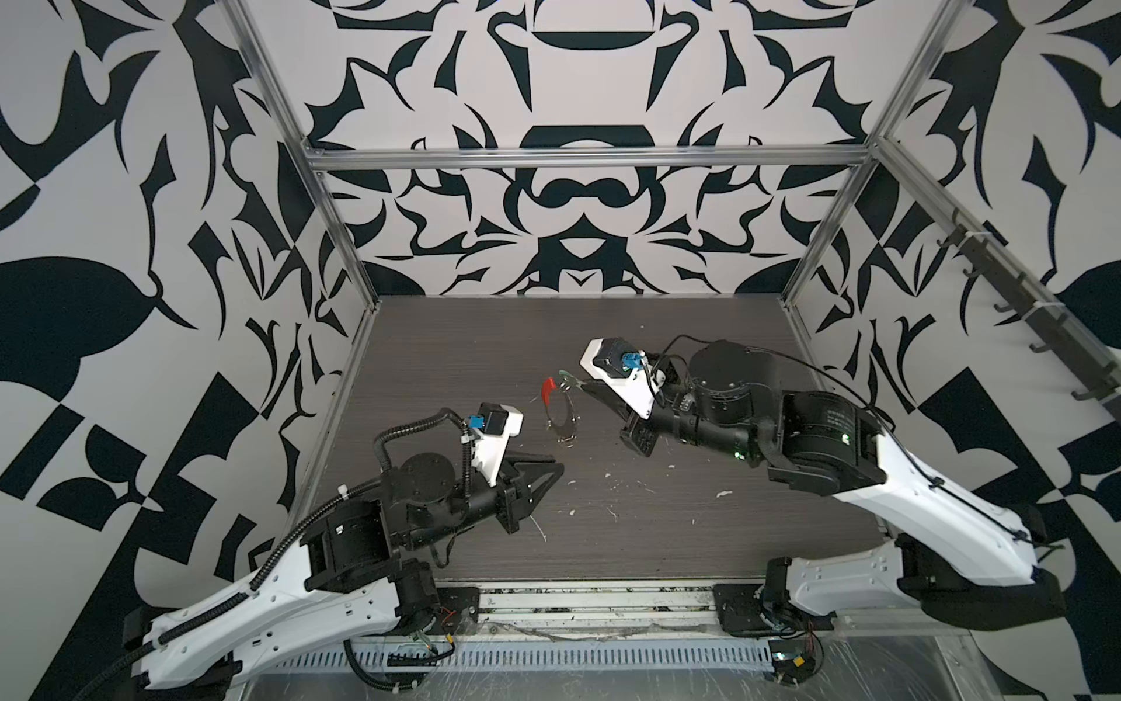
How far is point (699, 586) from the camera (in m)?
0.785
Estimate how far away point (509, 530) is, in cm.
51.7
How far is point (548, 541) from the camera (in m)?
0.830
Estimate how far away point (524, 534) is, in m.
0.837
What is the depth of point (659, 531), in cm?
83.9
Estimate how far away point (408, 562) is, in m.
0.689
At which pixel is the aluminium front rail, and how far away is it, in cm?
(677, 604), 76.5 cm
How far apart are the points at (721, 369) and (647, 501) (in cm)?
59.0
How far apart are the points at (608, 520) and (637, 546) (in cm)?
7.0
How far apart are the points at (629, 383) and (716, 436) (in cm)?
9.7
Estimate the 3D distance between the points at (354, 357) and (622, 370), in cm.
96.7
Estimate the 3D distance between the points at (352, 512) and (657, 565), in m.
0.560
